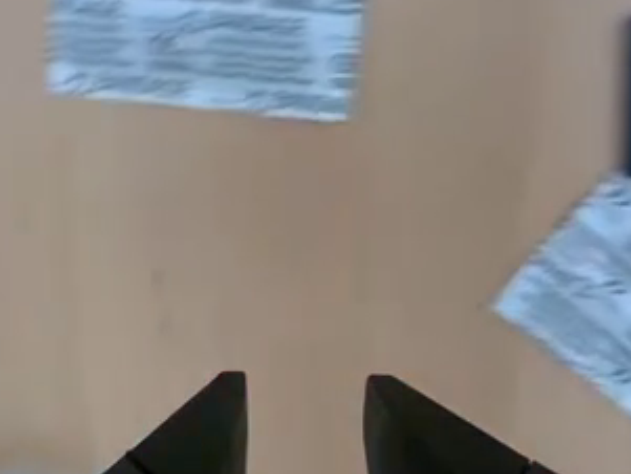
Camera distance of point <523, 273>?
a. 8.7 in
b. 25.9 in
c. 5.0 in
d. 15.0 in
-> a
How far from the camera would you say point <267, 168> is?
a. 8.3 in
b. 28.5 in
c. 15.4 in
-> a
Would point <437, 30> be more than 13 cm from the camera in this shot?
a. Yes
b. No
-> a
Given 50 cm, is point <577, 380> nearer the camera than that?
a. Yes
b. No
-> a
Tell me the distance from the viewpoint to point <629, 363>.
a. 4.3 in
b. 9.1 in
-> b
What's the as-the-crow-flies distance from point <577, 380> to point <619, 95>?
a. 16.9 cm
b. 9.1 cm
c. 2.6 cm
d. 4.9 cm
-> b
